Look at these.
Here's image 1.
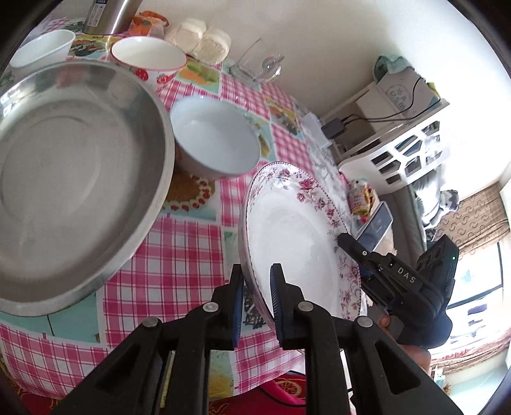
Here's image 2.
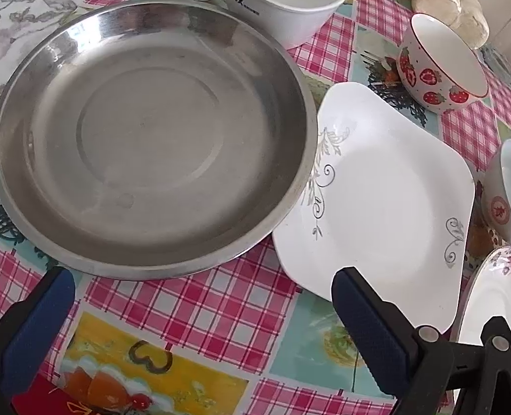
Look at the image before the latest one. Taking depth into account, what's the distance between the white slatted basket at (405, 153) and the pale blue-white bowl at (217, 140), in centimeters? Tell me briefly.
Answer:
Roughly 65.8cm.
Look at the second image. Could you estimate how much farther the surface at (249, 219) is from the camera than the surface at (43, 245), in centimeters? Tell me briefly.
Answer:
It's 4.7cm deeper.
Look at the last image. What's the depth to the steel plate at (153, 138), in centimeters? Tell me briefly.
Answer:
Approximately 20.8cm.
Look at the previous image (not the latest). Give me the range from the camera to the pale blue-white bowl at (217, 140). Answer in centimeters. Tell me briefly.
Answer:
Somewhere near 22.8cm.
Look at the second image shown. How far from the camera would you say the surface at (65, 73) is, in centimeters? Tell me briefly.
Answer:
It's about 20.0cm away.
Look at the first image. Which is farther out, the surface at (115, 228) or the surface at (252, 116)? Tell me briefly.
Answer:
The surface at (252, 116) is farther.
